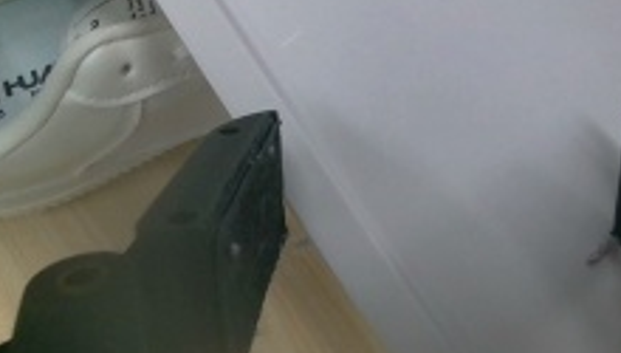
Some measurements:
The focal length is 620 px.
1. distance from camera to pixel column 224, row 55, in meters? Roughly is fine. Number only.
0.12
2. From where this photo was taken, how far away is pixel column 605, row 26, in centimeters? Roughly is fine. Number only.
10
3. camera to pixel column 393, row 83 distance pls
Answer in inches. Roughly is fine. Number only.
4
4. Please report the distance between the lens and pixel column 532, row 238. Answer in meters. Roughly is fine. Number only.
0.11
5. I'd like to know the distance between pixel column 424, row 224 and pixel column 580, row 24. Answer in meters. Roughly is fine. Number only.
0.04
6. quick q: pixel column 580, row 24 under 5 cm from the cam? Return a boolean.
false
